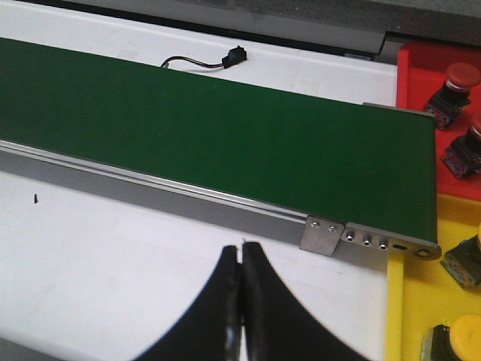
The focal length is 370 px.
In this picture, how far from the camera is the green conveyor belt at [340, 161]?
36.5 cm.
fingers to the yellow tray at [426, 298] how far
30.9 cm.
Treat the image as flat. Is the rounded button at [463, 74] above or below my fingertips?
Above.
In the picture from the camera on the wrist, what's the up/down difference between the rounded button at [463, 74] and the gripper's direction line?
Up: 2.6 cm.
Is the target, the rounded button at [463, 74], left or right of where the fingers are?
Right.
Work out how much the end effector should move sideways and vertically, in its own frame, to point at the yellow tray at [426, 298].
Right: 17.4 cm, down: 16.6 cm.
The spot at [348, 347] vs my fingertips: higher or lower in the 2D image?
Lower.
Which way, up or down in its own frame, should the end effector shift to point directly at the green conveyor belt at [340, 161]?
Down.
